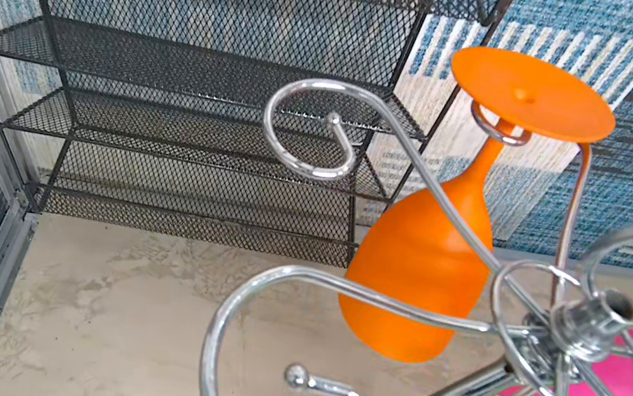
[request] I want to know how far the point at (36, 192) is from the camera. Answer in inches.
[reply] 22.0in
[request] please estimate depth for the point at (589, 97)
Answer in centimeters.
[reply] 25.9cm
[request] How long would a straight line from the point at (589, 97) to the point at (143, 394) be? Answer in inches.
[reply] 15.7in
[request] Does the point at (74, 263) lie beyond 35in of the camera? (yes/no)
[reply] no
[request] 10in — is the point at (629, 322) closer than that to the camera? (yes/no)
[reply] yes
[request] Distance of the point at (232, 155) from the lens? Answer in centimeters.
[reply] 52.2cm
